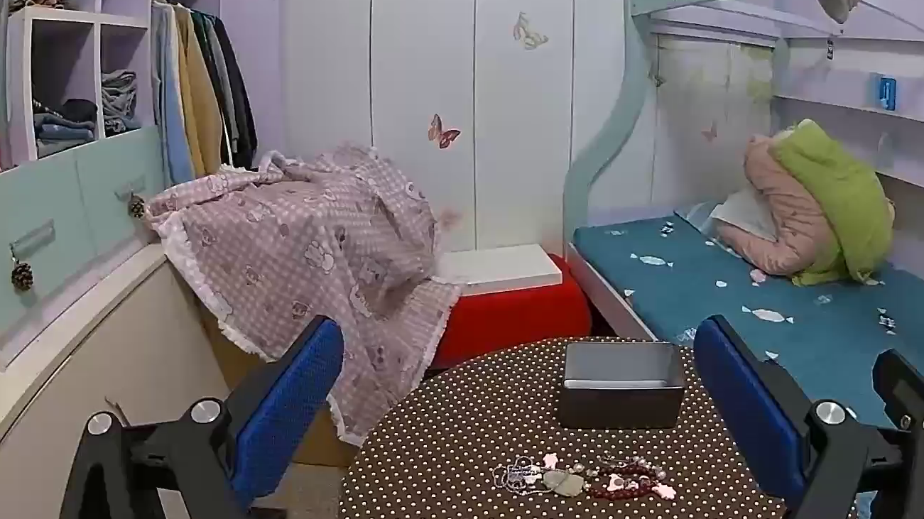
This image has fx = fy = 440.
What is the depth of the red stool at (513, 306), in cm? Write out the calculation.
Actual span ≈ 50.0 cm
Edges: (448, 322), (582, 291)
Apparent span = √((582 - 448)² + (322 - 291)²) = 138 px
Depth = focal length × actual span / apparent span = 440 × 50.0 / 138 = 159.4 cm
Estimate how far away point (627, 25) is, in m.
1.68
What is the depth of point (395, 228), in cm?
134.9
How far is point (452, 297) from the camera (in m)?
1.46
